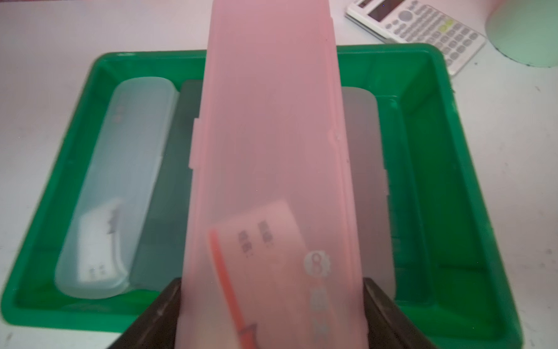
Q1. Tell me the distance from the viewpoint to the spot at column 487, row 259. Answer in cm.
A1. Roughly 14.8 centimeters

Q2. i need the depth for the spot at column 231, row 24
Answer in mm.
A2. Roughly 134 millimeters

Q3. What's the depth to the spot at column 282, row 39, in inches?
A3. Roughly 5.1 inches

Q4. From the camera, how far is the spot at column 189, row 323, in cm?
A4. Roughly 8.1 centimeters

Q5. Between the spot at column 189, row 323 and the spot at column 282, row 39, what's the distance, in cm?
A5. Roughly 14.5 centimeters

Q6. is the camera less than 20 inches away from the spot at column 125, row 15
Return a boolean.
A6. True

